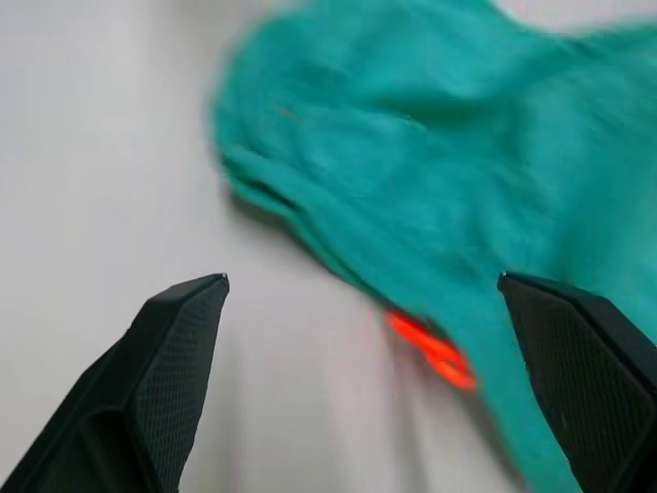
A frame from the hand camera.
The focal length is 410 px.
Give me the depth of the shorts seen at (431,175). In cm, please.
21.9 centimeters
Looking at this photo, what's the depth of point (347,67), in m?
0.219 meters
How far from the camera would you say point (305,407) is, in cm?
16.6 centimeters
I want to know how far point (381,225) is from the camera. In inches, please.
7.8 inches
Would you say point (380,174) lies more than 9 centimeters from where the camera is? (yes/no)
yes
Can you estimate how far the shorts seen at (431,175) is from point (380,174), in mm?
32 millimeters
